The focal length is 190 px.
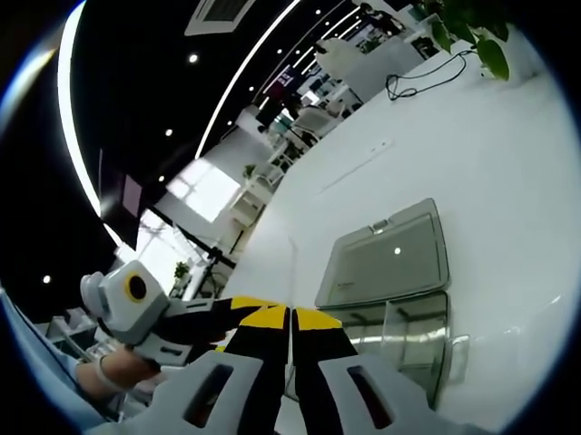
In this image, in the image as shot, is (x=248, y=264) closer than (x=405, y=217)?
No

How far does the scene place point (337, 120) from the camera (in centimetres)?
176.6

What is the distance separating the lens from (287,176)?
116.0 cm

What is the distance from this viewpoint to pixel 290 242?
1.690 feet

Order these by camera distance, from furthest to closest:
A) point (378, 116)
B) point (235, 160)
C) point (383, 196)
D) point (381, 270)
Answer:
point (235, 160), point (378, 116), point (383, 196), point (381, 270)

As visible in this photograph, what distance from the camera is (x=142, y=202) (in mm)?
644

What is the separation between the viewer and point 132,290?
12.1cm

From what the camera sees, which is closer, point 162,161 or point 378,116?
point 378,116

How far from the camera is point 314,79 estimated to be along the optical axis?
14.620ft

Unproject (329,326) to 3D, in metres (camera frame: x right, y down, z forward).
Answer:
(0.018, 0.050, 0.081)

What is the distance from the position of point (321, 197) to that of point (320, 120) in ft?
5.334

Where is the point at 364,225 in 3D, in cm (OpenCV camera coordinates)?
(12.3, 0.5, 30.7)

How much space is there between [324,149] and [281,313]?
85.3 centimetres

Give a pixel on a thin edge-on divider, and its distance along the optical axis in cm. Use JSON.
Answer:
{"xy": [385, 328], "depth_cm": 12.3}

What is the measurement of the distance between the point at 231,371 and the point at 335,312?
0.177 metres

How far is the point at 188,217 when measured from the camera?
14.409 ft

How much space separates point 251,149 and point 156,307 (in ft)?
20.155

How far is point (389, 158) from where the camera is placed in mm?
358
